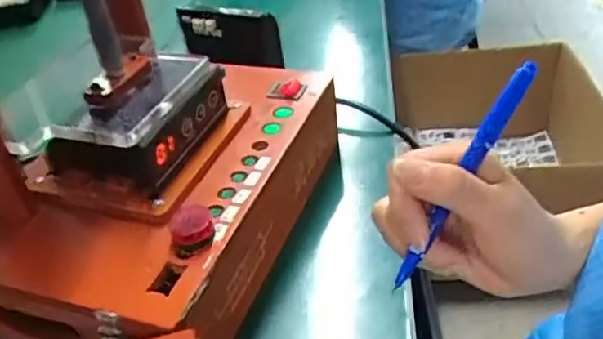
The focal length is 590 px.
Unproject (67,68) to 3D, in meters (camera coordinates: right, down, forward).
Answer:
(-0.388, -0.168, 0.974)

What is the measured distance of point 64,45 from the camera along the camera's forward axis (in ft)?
3.038

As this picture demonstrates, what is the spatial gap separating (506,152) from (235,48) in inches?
44.74

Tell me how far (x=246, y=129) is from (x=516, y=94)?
23.5 cm

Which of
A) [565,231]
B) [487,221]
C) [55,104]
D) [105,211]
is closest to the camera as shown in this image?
[487,221]

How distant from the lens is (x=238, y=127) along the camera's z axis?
480 millimetres

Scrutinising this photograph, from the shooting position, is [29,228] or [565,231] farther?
[29,228]

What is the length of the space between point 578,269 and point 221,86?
28.6 cm

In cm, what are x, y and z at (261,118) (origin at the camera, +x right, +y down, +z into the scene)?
(-3.3, -4.3, 49.4)

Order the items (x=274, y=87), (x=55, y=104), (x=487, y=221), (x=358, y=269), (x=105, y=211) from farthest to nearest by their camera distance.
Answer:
(x=55, y=104) > (x=274, y=87) > (x=358, y=269) > (x=105, y=211) > (x=487, y=221)

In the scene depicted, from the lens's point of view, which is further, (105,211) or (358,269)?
(358,269)

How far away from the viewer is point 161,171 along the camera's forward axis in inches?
16.21

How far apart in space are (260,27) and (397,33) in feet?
2.692

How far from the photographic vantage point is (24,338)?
407 mm

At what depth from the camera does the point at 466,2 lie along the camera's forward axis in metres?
1.724

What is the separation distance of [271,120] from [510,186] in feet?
0.788

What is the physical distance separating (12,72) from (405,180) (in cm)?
91.7

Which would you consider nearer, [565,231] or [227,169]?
[565,231]

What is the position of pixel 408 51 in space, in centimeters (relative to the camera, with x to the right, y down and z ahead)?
(26.3, -29.2, 144.6)

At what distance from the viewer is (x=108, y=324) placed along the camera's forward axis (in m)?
0.348

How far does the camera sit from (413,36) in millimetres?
1449

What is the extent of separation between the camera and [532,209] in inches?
12.06

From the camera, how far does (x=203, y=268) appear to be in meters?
0.368
